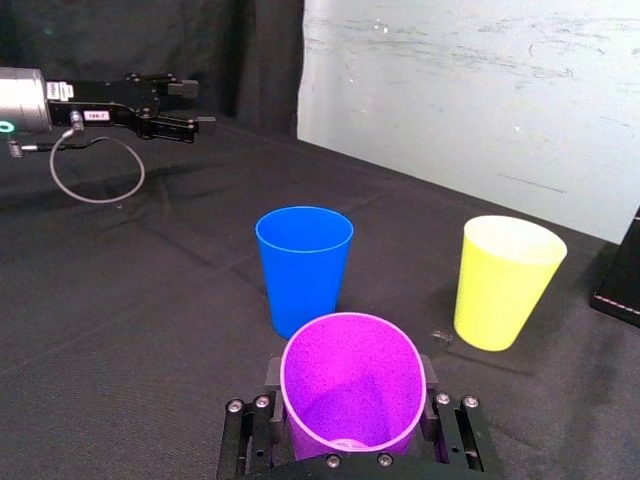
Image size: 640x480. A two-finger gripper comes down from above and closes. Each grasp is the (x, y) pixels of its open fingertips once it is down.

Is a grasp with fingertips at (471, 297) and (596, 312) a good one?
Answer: No

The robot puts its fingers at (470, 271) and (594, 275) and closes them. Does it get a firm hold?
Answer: No

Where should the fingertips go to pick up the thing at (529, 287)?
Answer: [[441, 256], [568, 295]]

